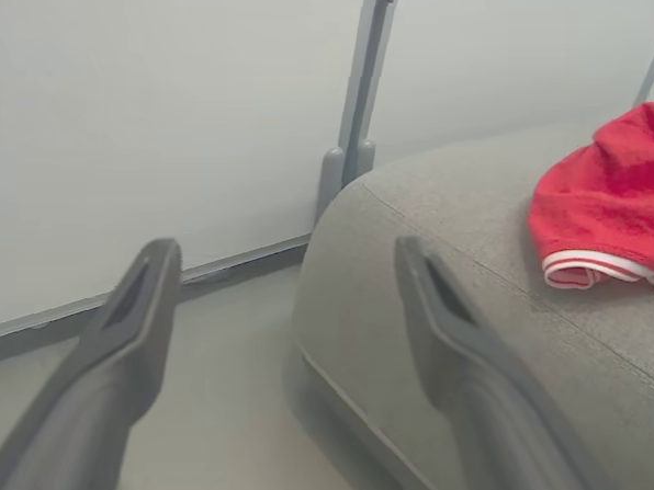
Input: Estimate depth: the spot at pixel 455,15.
Output: ~90.5 cm
Input: I want to know how far the spot at pixel 494,164 is from the spot at pixel 455,15.
Output: ~44.8 cm
Input: Order the spot at pixel 476,82 and the spot at pixel 412,177 by distance to the camera: which is closest?
Output: the spot at pixel 412,177
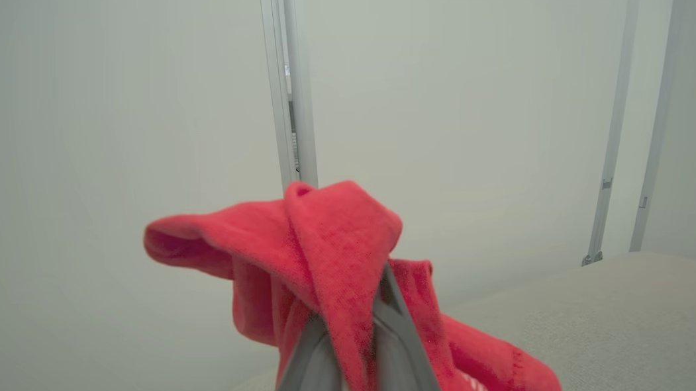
Input: Estimate depth: the spot at pixel 214,360.
Output: ~64.1 cm
Input: I want to know how far the spot at pixel 404,114 is from the spot at pixel 81,336.
Output: ~75.2 cm
Input: Order the spot at pixel 81,336 and the spot at pixel 542,113 by distance to the camera: which is closest?
Output: the spot at pixel 81,336
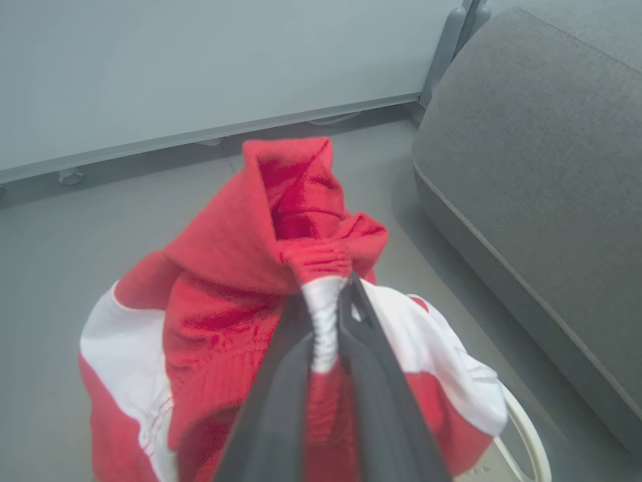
Input: Estimate depth: the spot at pixel 103,130.
Output: ~48.2 cm
Input: I want to know how far the spot at pixel 624,372 is from the spot at pixel 587,380.
Output: ~5.2 cm
Input: Order the spot at pixel 2,197 and the spot at pixel 587,380 by distance to the camera: which is closest?
Output: the spot at pixel 587,380
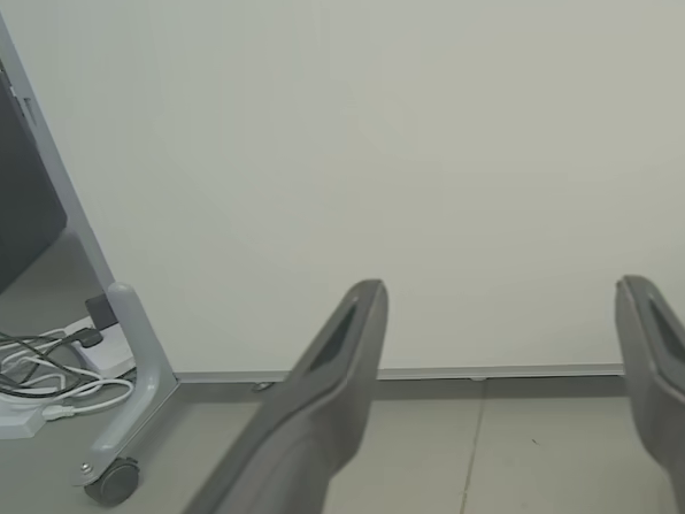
Input: Estimate depth: the spot at pixel 36,453.
Output: ~101.0 cm
Input: I want to know how far the spot at pixel 36,453 is from the spot at pixel 381,200.
Output: ~69.7 cm
Input: Order the spot at pixel 61,496 and the spot at pixel 381,200 by distance to the camera: which is closest?
Output: the spot at pixel 381,200
